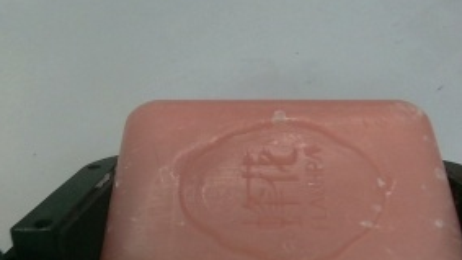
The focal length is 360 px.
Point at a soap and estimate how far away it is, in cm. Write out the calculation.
Pixel: (283, 219)
Edges: (110, 215), (454, 215)
Size in the image = 454 − 110 = 344 px
Real size ≈ 6.8 cm
Depth = focal length × real size / size in the image = 360 × 6.8 / 344 = 7.1 cm
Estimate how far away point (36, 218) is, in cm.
6.4
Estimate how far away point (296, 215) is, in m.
0.07
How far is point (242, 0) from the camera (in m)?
0.16
